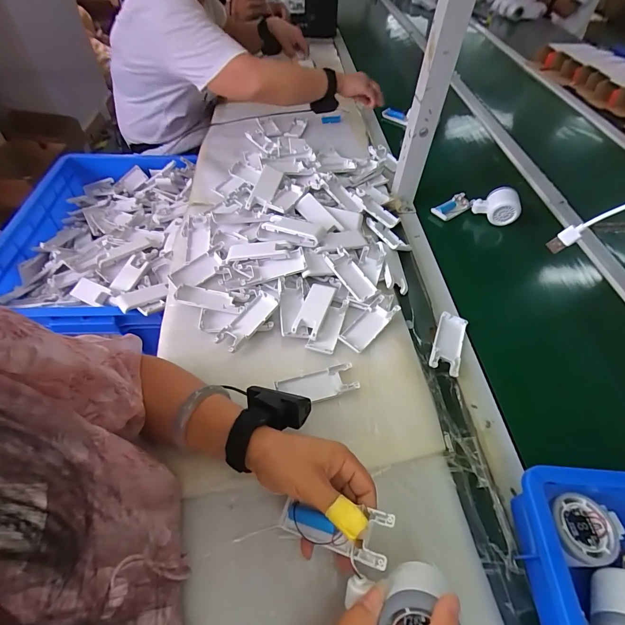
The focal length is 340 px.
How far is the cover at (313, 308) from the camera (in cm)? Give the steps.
Edge pixels: (332, 286), (309, 339)
Physical size ≈ 8.5 cm
Apparent size = sqrt((332 - 309)^2 + (339 - 286)^2) = 58 px
Distance from the camera = focal length * physical size / apparent size = 340 * 8.5 / 58 = 49.8 cm
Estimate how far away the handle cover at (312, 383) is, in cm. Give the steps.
Edge pixels: (275, 388), (352, 366)
Physical size ≈ 10.2 cm
Apparent size = sqrt((352 - 275)^2 + (388 - 366)^2) = 80 px
Distance from the camera = focal length * physical size / apparent size = 340 * 10.2 / 80 = 43.3 cm
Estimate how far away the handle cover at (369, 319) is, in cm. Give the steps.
Edge pixels: (394, 295), (348, 347)
Physical size ≈ 10.0 cm
Apparent size = sqrt((394 - 348)^2 + (347 - 295)^2) = 69 px
Distance from the camera = focal length * physical size / apparent size = 340 * 10.0 / 69 = 49.3 cm
